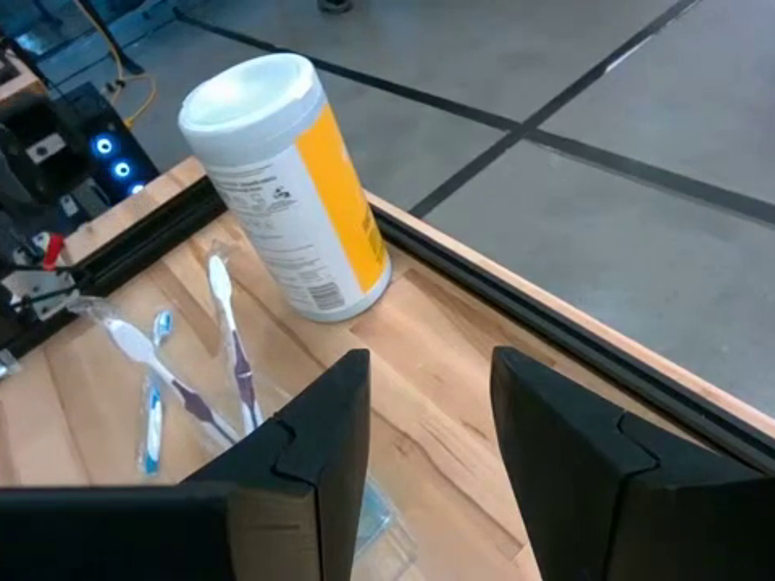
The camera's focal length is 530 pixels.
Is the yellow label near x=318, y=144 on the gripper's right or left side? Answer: left
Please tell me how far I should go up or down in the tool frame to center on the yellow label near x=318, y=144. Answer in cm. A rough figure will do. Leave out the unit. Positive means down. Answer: -2
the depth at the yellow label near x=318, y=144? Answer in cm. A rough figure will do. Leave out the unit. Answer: 38
